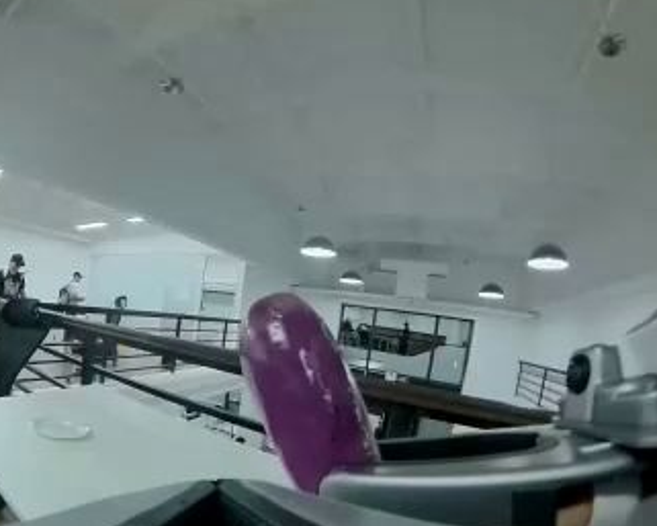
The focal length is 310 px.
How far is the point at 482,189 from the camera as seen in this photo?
4840 mm

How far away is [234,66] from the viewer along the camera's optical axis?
277.4cm

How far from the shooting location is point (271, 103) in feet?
11.03

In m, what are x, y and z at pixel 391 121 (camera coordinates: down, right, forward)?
(-1.609, 0.771, 3.703)

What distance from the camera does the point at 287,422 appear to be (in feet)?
0.38

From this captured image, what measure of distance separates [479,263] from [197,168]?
6.30 meters

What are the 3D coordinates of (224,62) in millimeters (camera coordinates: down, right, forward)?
(-1947, -835, 2706)

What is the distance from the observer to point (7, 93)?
5.092 feet

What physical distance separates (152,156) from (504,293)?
22.519 feet

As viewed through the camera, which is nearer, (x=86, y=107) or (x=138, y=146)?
(x=86, y=107)

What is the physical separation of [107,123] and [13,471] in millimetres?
3286

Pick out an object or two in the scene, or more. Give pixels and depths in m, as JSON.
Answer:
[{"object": "plate", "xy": [62, 428], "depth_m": 0.512}, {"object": "eggplant", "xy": [303, 391], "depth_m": 0.119}]

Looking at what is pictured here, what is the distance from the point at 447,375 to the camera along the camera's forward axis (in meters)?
7.47

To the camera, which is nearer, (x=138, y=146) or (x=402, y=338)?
(x=138, y=146)

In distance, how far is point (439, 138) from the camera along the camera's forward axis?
3.92 meters

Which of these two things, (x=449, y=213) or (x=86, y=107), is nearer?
(x=86, y=107)

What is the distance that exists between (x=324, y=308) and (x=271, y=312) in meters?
7.52

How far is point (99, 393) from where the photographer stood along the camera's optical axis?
0.84 metres
